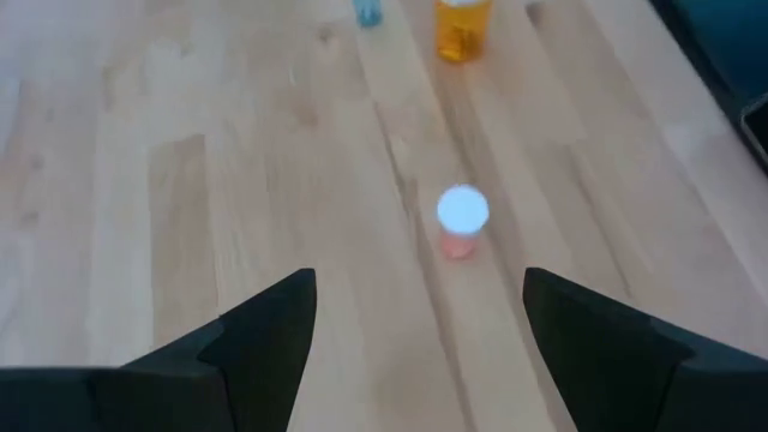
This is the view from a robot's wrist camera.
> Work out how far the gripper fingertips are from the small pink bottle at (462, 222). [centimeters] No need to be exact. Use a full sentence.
The gap from the gripper tips to the small pink bottle at (462, 222) is around 10 centimeters.
